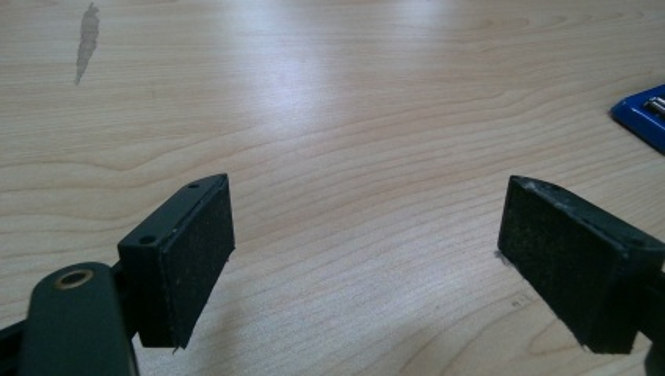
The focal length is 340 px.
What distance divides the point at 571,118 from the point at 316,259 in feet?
0.630

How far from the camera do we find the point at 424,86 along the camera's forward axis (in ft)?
0.695

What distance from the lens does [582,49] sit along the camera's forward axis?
0.282 metres

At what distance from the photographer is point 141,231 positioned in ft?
0.215

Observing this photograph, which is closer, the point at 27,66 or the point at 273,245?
the point at 273,245

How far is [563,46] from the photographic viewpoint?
28.1cm

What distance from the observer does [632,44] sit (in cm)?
30.3

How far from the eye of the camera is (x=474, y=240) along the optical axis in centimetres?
14.3

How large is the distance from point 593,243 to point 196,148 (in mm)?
145

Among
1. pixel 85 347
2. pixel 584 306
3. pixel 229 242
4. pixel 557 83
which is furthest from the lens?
pixel 557 83

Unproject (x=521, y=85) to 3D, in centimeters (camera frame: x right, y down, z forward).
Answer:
(12.9, -7.0, 23.1)

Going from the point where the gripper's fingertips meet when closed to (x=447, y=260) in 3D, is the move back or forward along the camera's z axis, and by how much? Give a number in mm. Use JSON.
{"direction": "forward", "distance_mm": 23}

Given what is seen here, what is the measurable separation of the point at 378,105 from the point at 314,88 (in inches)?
1.49

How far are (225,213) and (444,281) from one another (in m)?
0.085

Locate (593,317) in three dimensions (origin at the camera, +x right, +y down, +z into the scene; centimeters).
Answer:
(5.1, 2.5, 6.6)

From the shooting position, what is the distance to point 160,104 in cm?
16.9

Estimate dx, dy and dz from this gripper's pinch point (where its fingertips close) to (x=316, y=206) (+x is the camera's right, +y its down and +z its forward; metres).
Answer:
(-0.017, 0.005, 0.031)

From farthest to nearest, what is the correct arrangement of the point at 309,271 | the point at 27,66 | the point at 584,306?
the point at 27,66
the point at 309,271
the point at 584,306

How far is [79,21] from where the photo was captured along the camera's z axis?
0.205 m

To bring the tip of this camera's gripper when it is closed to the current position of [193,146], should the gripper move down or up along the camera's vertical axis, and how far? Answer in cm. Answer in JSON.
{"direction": "up", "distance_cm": 2.1}

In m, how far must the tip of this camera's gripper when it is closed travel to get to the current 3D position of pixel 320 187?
0.040

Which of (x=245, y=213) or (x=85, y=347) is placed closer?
(x=85, y=347)

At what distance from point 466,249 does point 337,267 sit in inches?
2.15

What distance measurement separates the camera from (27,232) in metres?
0.118

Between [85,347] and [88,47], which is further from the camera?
[88,47]

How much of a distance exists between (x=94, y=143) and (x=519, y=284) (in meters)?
0.186

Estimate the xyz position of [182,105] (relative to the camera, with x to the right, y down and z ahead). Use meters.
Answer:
(-0.075, -0.041, 0.170)
